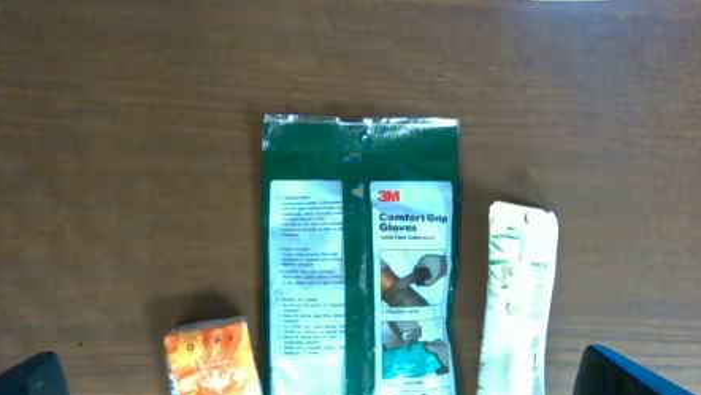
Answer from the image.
(1) Identify whichever of the spot at pixel (x=571, y=248) and the spot at pixel (x=37, y=284) lies farther from the camera.
[A] the spot at pixel (x=571, y=248)
[B] the spot at pixel (x=37, y=284)
Solution: [A]
(2) Estimate the camera's range to the spot at pixel (x=352, y=313).
[A] 12.4 centimeters
[B] 34.8 centimeters
[C] 58.4 centimeters
[D] 20.7 centimeters
Solution: [B]
(3) From where this photo was taken, how far away is the spot at pixel (x=89, y=322)?
[A] 34.0 centimeters
[B] 48.9 centimeters
Solution: [A]
(4) Ranking the spot at pixel (x=457, y=48) and the spot at pixel (x=200, y=391) by distance from the camera, which comes out farther?
[A] the spot at pixel (x=200, y=391)
[B] the spot at pixel (x=457, y=48)
Solution: [B]
